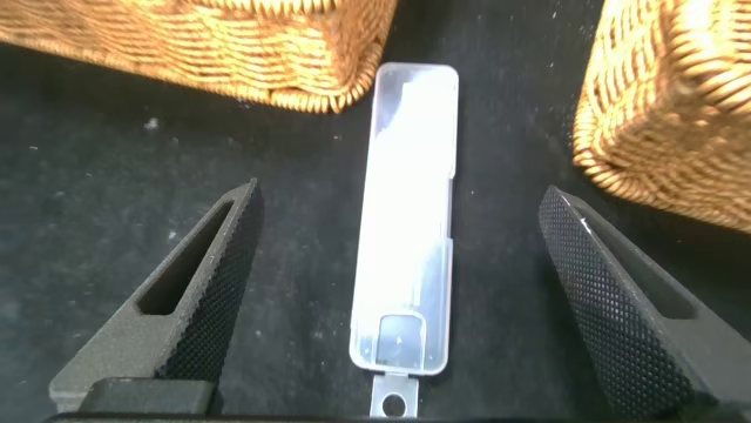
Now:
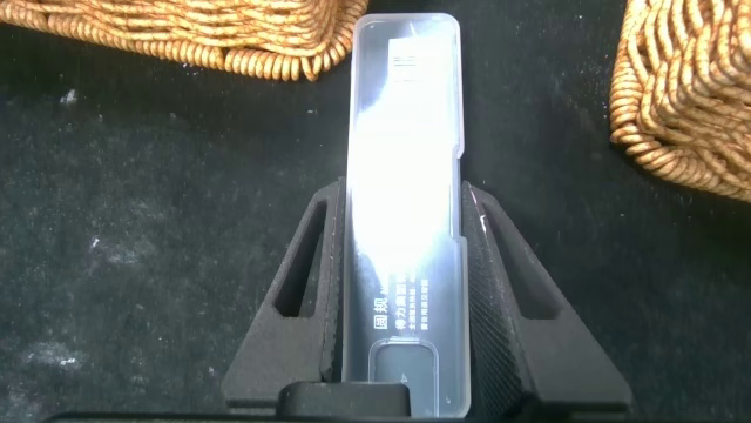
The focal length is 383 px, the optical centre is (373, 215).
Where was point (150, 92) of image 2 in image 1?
[213, 120]
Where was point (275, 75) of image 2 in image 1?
[309, 109]
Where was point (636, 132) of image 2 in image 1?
[591, 157]
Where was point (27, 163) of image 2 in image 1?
[121, 174]
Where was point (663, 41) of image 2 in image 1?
[610, 88]
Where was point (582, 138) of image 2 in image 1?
[550, 161]
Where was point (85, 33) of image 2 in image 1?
[166, 76]
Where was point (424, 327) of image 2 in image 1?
[417, 303]
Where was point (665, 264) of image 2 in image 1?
hidden
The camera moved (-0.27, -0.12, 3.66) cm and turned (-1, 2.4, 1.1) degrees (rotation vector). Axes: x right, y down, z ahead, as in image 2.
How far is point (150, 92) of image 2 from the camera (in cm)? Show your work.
In image 1: (213, 120)
Lens distortion: small
Corrected for the turn = (213, 120) rotated by (1, -2.4, -1.1) degrees = (191, 114)
Disparity in x = 191 - 150 = 41 px
Pixels from centre = 191 - 373 = -182 px
Depth = (focal length * move right - pixels from centre * move ahead) / disparity = (383 * (-0.27) - (-182) * 3.66) / 41 = (-103.41 - (-666.12)) / 41 = 562.71 / 41 = 13.7 cm
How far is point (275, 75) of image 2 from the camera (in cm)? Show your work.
In image 1: (309, 109)
Lens distortion: small
Corrected for the turn = (309, 109) rotated by (1, -2.4, -1.1) degrees = (290, 102)
Disparity in y = 102 - 75 = 27 px
Pixels from centre = 102 - 215 = -113 px
Depth = (focal length * move down - pixels from centre * move ahead) / disparity = (383 * (-0.12) - (-113) * 3.66) / 27 = (-45.96 - (-413.58)) / 27 = 367.62 / 27 = 13.6 cm
